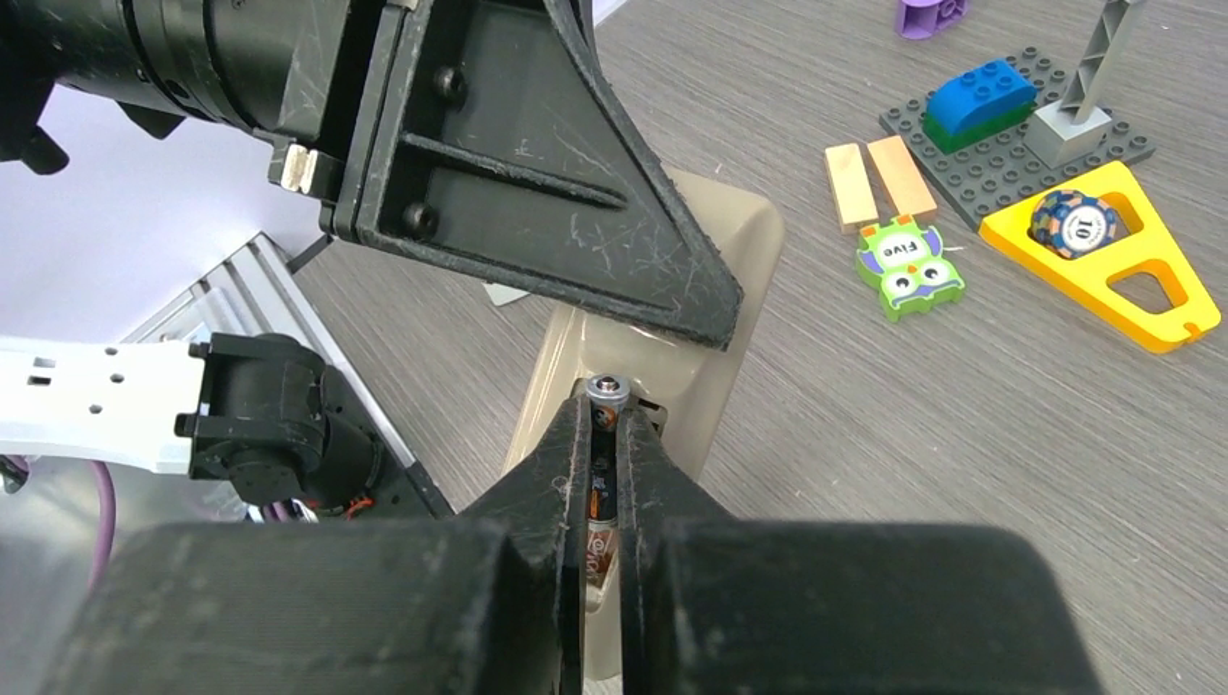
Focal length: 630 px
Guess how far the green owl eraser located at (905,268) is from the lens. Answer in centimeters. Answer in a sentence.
The green owl eraser located at (905,268) sits 41.2 centimeters from the camera.
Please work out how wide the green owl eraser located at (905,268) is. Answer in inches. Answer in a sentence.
From the image, the width of the green owl eraser located at (905,268) is estimated at 2.0 inches.
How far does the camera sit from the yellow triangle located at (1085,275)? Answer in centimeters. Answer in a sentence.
From the lens, the yellow triangle located at (1085,275) is about 38.2 centimeters away.
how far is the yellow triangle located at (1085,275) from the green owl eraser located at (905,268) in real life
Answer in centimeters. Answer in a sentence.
The 3D distance between the green owl eraser located at (905,268) and the yellow triangle located at (1085,275) comes to 10.3 centimeters.
